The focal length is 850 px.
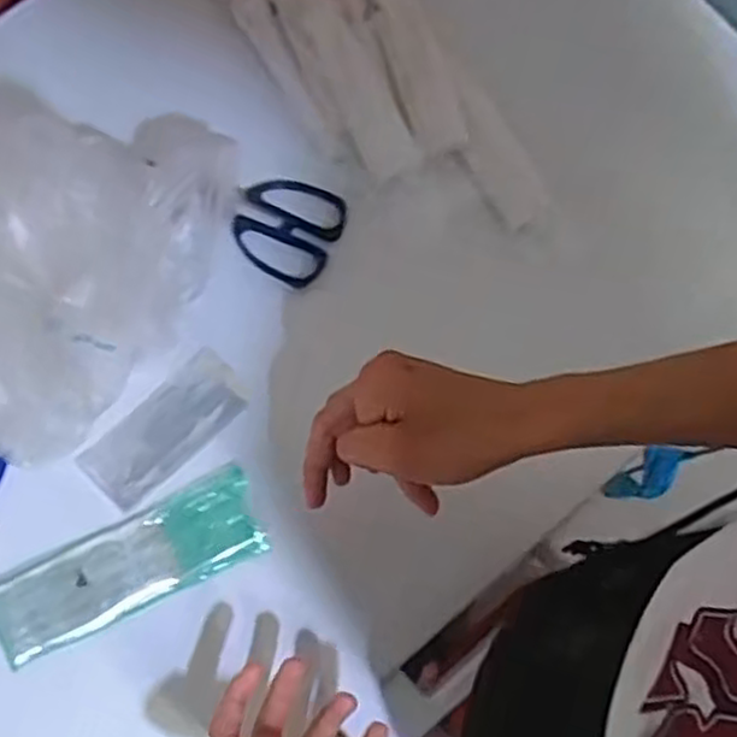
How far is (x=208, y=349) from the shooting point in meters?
0.619

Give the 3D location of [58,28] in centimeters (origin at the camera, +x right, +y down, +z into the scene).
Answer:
(-24.6, -26.0, 67.6)

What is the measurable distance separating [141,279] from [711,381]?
1.153 ft

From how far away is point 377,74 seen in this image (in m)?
0.694

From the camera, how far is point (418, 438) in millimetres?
471

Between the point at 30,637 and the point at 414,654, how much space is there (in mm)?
266

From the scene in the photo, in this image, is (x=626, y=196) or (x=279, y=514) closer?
(x=279, y=514)

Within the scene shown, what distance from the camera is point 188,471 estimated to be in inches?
22.96

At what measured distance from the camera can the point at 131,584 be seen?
54.4 centimetres

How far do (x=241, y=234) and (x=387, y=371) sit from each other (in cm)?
22.5

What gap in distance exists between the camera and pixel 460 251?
0.682 meters

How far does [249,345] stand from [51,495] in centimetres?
18.2

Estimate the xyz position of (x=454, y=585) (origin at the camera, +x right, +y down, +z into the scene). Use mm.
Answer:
(59, 161, 615)

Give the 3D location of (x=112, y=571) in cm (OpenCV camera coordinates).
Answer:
(-17.6, 13.9, 54.4)

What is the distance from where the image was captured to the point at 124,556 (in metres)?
0.550

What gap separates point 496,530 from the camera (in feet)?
2.067

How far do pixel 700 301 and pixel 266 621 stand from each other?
40.0 centimetres

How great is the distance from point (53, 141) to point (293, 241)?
191 millimetres

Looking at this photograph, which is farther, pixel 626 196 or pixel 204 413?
pixel 626 196

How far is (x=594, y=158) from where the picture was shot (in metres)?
0.714
